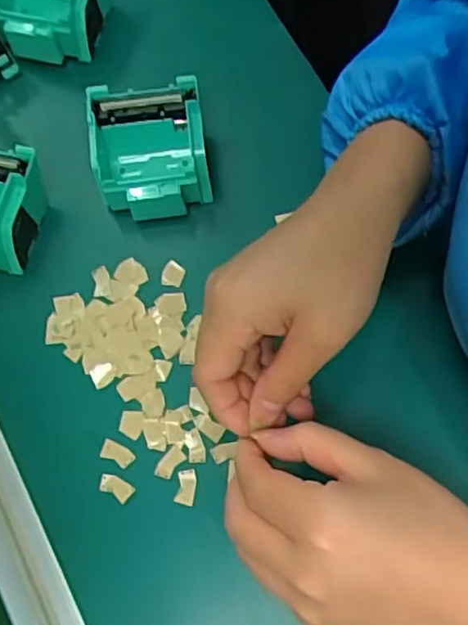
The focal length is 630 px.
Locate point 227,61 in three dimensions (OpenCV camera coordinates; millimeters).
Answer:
(-4, -205, 535)

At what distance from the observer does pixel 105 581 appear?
1.197 ft

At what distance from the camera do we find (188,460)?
1.244 feet

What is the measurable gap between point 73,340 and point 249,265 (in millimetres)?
169

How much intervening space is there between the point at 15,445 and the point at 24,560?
0.224 ft

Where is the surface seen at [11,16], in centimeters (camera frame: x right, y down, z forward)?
(-14.7, -19.6, 44.5)

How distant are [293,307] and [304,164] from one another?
39.6 cm

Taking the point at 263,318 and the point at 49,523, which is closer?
the point at 263,318

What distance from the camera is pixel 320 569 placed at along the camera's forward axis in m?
0.240

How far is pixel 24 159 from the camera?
1.333 ft

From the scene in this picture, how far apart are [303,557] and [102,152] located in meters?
0.290

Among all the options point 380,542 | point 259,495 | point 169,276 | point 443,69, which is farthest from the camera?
point 169,276

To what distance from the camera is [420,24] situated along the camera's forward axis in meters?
0.337

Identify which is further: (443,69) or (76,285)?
(76,285)

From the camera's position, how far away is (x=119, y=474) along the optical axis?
1.245 feet

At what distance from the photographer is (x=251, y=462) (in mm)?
290

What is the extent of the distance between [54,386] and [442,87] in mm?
281

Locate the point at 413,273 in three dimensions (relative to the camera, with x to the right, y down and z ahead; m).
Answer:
(0.115, -0.024, 0.396)

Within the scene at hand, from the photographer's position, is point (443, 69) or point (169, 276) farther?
point (169, 276)

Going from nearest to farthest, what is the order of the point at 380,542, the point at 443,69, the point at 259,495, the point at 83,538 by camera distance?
the point at 380,542, the point at 259,495, the point at 443,69, the point at 83,538

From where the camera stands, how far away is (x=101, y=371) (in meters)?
0.398

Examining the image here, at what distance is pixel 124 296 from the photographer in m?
0.413

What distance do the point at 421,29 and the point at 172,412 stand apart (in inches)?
10.07
